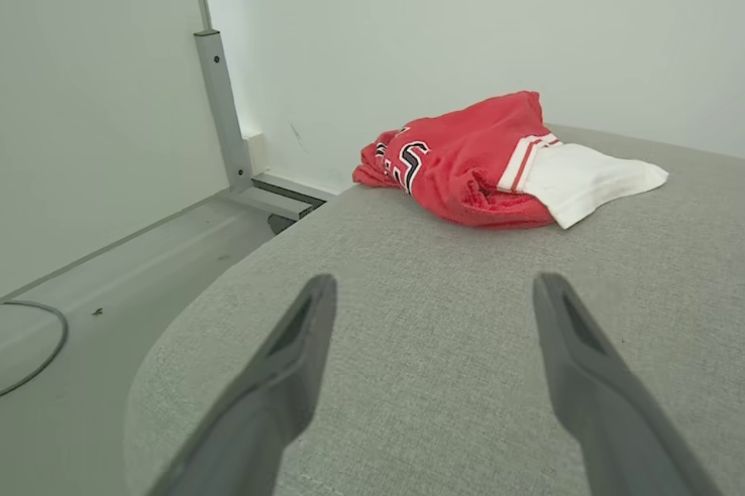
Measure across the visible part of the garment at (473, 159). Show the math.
Actual size: about 22.2 cm
Endpoints: (361, 159), (622, 159)
Size in the image = 622 - 361 = 261 px
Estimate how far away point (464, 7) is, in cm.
71.2
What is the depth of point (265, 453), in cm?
7.5
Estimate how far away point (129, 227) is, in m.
0.830
